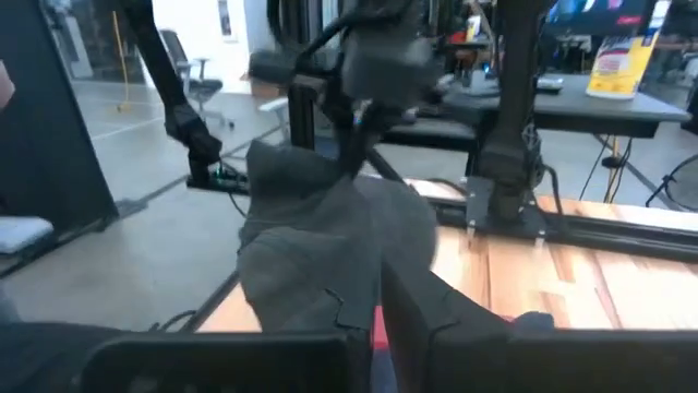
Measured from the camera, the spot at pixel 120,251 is 188.6 centimeters away.
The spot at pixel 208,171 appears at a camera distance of 75.9 centimeters.
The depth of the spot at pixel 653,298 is 46.0 centimeters.
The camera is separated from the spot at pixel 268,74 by 25.8 centimeters.
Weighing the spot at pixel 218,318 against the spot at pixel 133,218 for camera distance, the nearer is the spot at pixel 218,318.
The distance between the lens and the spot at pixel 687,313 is 43.6 centimeters.
